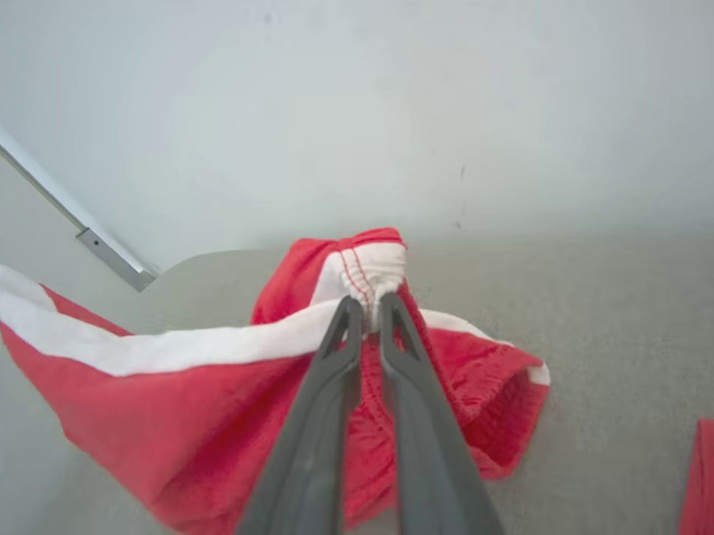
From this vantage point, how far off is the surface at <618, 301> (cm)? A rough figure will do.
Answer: Roughly 24 cm.
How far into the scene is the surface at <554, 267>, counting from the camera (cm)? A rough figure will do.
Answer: The camera is 29 cm from the surface at <554, 267>.
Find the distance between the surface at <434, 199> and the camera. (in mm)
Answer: I'd say 514 mm.
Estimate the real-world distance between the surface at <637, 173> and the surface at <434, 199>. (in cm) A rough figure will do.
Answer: Around 24 cm, point to point.
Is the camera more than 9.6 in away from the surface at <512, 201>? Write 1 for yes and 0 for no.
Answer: 1
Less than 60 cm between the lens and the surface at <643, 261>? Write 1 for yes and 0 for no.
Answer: 1
